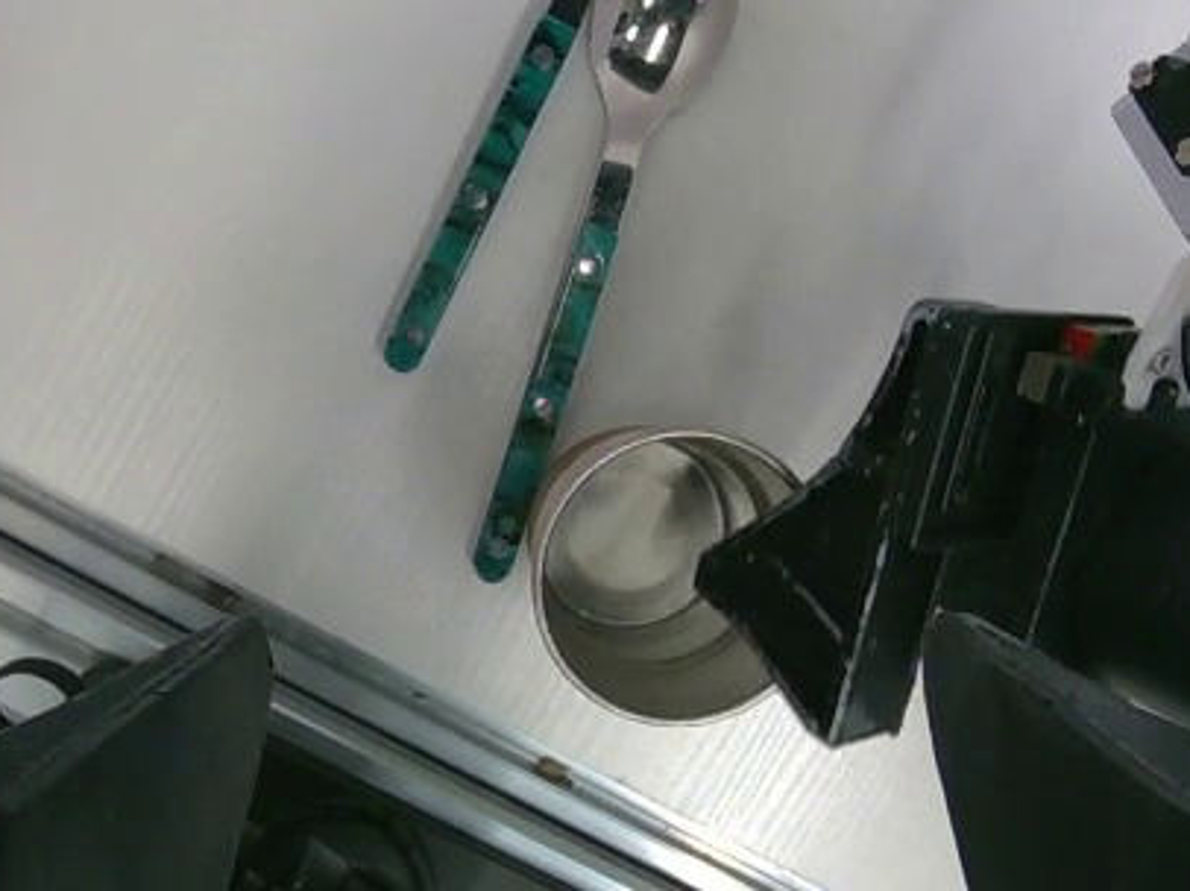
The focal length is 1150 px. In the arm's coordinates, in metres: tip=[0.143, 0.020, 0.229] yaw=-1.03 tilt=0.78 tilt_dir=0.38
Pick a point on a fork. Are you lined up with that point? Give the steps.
Fork: at (534, 68)
Going straight down, the gripper lands at: (498, 490)
Error right in the image: about 0.013 m
Error up in the image: about 0.126 m
Image right, in the arm's axes = (cos(yaw), sin(yaw)) = (cos(-1.03), sin(-1.03)) = (0.515, -0.857)
Image up, in the arm's axes = (-sin(yaw), cos(yaw)) = (0.857, 0.515)
Move = error right * image right + error up * image up = 0.013 * (0.515, -0.857) + 0.126 * (0.857, 0.515) = (0.115, 0.054) m
New position = tip + move = (0.143, 0.020) + (0.115, 0.054) = (0.258, 0.074) m
Length of the move = sqrt(0.115^2 + 0.054^2) = 0.127 m
Lined up (within 0.02 m)? 0.127 >= 0.02, so no
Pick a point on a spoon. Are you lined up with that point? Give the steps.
Spoon: at (666, 7)
Going straight down, the gripper lands at: (498, 490)
Error right in the image: about 0.051 m
Error up in the image: about 0.141 m
Image right, in the arm's axes = (cos(yaw), sin(yaw)) = (cos(-1.03), sin(-1.03)) = (0.515, -0.857)
Image up, in the arm's axes = (-sin(yaw), cos(yaw)) = (0.857, 0.515)
Move = error right * image right + error up * image up = 0.051 * (0.515, -0.857) + 0.141 * (0.857, 0.515) = (0.147, 0.029) m
New position = tip + move = (0.143, 0.020) + (0.147, 0.029) = (0.290, 0.049) m
Length of the move = sqrt(0.147^2 + 0.029^2) = 0.150 m
Lined up (within 0.02 m)? 0.150 >= 0.02, so no
